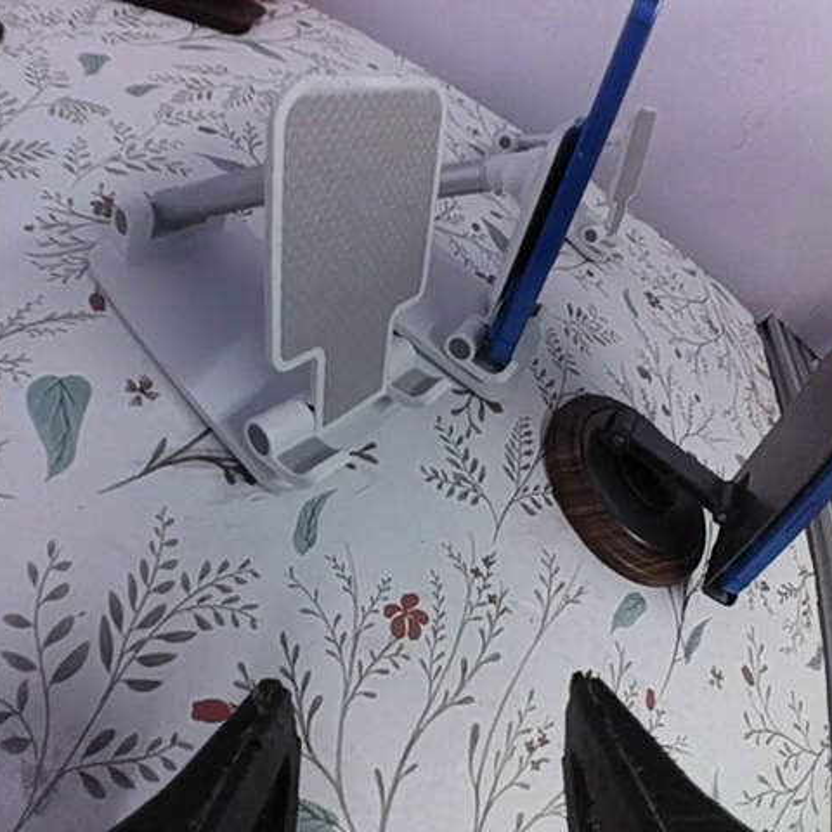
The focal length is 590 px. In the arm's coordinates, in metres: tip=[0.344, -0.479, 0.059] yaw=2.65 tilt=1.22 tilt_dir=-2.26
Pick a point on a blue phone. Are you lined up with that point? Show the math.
Blue phone: pixel (517, 302)
Spot straight below the gripper: (327, 742)
Error right in the picture ≈ 0.035 m
Error up in the picture ≈ 0.133 m
Picture right, in the arm's axes = (cos(yaw), sin(yaw)) = (cos(2.65), sin(2.65)) = (-0.882, 0.472)
Picture up, in the arm's axes = (-sin(yaw), cos(yaw)) = (-0.472, -0.882)
Move = error right × picture right + error up × picture up = 0.035 × (-0.882, 0.472) + 0.133 × (-0.472, -0.882) = (-0.094, -0.101) m
Goal = tip + move = (0.344, -0.479) + (-0.094, -0.101) = (0.250, -0.580) m
Length of the move = √((-0.094)² + (-0.101)²) = 0.138 m
Lined up (within 0.02 m)? 0.138 ≥ 0.02, so no
